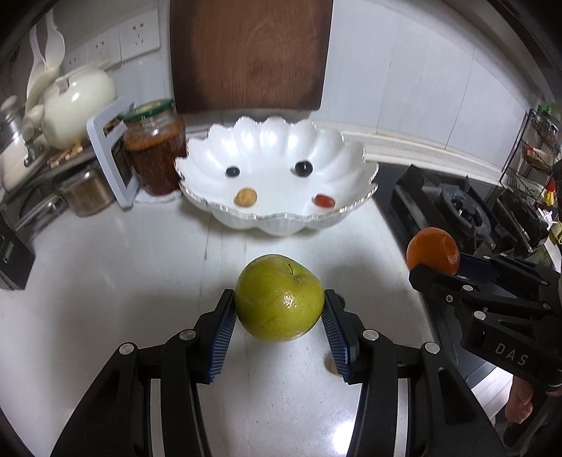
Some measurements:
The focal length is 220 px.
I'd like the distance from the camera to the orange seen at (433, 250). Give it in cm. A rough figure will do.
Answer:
12 centimeters.
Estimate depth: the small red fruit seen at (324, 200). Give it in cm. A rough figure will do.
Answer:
29 centimeters.
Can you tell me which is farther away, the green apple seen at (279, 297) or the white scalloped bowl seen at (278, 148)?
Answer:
The white scalloped bowl.
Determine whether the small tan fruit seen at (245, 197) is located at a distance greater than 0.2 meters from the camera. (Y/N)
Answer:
Y.
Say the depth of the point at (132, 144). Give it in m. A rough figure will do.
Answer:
0.23 meters.
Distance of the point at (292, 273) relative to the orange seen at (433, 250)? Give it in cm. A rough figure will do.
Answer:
10 centimeters.
